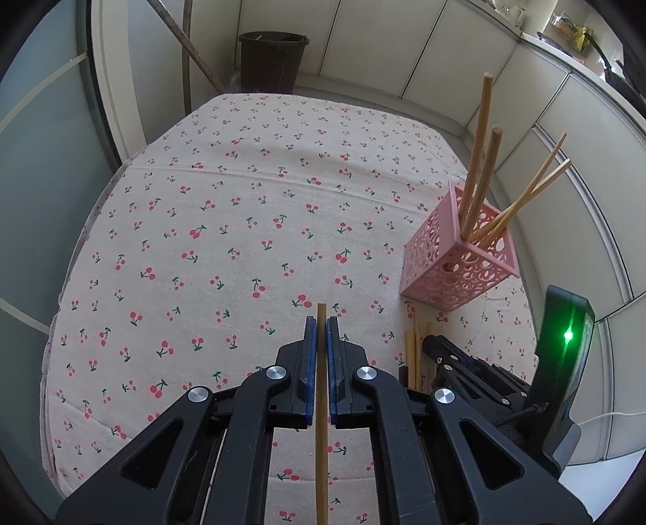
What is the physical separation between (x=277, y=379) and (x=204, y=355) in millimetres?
142

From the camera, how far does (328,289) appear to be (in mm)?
235

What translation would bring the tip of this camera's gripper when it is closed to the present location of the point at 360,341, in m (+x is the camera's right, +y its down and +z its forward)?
(0.035, 0.036, 0.088)

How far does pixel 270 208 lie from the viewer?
10.47 inches

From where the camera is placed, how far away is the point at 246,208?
0.258 m

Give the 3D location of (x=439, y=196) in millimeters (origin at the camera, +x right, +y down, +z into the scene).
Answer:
(175, -101, 338)

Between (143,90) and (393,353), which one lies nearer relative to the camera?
(393,353)

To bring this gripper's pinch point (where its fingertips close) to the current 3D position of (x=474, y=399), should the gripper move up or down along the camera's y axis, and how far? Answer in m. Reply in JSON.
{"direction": "down", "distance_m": 0.045}

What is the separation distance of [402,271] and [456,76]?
3.864 ft

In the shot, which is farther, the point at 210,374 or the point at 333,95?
the point at 333,95

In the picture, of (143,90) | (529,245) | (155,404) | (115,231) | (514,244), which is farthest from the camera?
(514,244)

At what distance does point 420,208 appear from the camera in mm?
321

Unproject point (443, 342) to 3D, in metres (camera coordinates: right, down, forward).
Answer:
(0.113, 0.073, 0.204)

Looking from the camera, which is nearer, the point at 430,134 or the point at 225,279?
the point at 225,279

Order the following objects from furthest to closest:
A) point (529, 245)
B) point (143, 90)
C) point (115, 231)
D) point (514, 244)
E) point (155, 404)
point (514, 244)
point (529, 245)
point (143, 90)
point (115, 231)
point (155, 404)

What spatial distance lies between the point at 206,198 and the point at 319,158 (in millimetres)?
156

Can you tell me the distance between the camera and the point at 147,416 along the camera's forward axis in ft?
0.462

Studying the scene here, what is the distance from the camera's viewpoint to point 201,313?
19.7 cm

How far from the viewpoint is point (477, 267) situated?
178mm

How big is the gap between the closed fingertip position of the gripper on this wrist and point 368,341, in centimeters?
10.5

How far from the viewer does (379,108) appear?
3.351 feet

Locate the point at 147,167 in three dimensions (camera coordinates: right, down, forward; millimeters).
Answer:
(-239, -131, 258)

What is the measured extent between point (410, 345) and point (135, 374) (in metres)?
0.258

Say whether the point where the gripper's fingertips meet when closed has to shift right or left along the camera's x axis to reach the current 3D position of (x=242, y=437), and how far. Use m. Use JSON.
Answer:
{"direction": "left", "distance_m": 0.019}

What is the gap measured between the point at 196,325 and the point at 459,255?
224mm

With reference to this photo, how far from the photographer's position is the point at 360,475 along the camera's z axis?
0.156 m

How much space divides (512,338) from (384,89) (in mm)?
1159
